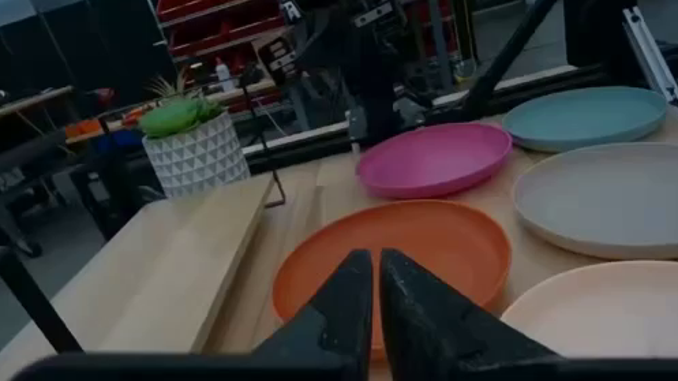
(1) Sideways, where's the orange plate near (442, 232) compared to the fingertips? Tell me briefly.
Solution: Should be 0.086 m to the right.
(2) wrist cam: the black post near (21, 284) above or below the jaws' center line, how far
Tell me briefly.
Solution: Moving 0.046 m down aligns it.
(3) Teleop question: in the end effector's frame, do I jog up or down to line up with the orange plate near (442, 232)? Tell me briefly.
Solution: Go down.
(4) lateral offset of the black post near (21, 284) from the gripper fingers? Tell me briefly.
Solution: 0.150 m to the left, more or less.
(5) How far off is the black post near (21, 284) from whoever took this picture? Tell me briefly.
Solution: 0.190 m or so.
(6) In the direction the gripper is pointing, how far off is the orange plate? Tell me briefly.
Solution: Looks like 0.289 m.
